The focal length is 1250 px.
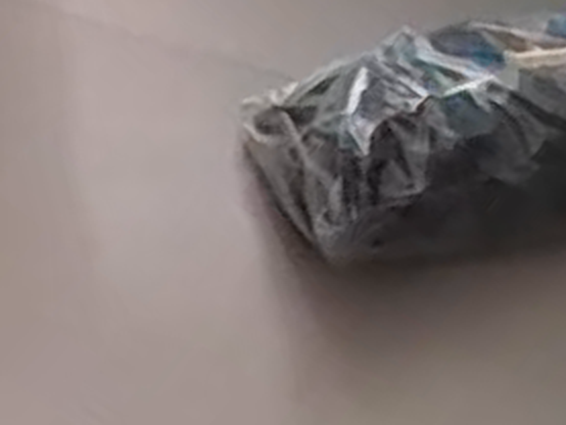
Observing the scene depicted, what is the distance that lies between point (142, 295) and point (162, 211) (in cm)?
4.5

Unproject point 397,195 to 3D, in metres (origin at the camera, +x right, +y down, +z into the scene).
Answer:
(0.041, -0.006, 0.450)

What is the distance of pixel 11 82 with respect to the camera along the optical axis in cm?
59.4

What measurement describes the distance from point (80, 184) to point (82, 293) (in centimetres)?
6.2

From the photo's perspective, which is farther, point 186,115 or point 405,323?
point 186,115

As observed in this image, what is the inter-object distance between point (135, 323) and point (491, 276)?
145 mm

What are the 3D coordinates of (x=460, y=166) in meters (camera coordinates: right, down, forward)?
(0.066, -0.017, 0.458)

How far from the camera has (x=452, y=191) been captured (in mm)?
459

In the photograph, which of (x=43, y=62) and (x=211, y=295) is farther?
(x=43, y=62)

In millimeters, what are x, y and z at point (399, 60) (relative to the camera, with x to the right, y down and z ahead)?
(45, -59, 480)

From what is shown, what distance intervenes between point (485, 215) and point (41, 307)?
0.588 feet

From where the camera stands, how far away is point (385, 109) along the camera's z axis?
457mm

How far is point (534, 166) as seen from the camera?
1.553ft

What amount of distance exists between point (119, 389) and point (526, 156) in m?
0.177

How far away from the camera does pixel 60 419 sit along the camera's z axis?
1.505ft

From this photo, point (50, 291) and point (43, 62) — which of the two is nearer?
point (50, 291)

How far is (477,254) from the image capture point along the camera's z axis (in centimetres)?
50.6

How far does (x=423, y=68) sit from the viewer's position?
0.489 metres

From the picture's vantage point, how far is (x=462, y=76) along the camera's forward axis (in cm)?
48.3

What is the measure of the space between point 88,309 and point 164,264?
3.7cm

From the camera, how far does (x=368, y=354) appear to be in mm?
490
